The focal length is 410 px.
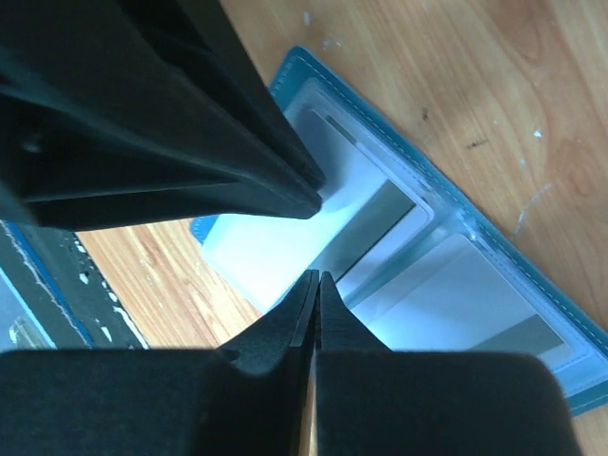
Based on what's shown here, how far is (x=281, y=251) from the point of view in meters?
0.164

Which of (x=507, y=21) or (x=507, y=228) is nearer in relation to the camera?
(x=507, y=21)

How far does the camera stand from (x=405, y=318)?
149 millimetres

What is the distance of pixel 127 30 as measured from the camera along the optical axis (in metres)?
0.065

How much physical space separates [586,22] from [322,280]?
0.101m

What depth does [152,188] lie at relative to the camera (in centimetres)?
10.4

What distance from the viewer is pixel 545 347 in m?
0.127

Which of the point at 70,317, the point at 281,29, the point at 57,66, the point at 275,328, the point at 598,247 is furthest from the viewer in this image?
the point at 70,317

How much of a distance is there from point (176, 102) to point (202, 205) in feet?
0.176

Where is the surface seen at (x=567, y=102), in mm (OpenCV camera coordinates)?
(73, -35, 106)

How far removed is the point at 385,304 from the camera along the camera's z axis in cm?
15.1

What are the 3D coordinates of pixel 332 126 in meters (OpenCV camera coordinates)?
(0.010, -0.033, 0.134)

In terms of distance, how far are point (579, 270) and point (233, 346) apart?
108 millimetres

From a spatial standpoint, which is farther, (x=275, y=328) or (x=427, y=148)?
(x=427, y=148)

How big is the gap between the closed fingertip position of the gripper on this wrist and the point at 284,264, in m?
0.021

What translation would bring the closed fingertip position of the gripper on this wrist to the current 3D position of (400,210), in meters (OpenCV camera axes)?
(0.027, -0.025, -0.015)

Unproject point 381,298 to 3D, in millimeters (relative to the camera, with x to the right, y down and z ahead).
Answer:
(29, 26, 151)

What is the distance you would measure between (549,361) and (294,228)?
0.099 metres

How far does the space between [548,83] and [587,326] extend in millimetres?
76

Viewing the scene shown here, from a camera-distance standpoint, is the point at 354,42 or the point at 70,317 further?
the point at 70,317

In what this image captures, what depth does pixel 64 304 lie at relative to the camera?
12.29 inches

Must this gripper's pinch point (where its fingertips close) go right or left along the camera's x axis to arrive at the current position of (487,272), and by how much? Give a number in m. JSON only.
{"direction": "right", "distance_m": 0.055}

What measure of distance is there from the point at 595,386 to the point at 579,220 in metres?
0.055

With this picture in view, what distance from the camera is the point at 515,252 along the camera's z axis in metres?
0.125

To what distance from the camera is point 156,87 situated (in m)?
0.073

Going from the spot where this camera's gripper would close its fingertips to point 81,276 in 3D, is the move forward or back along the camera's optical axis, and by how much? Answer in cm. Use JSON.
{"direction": "forward", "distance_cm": 13.8}

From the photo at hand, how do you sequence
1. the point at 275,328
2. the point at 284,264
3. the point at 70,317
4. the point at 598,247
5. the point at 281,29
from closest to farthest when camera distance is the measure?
1. the point at 275,328
2. the point at 598,247
3. the point at 281,29
4. the point at 284,264
5. the point at 70,317
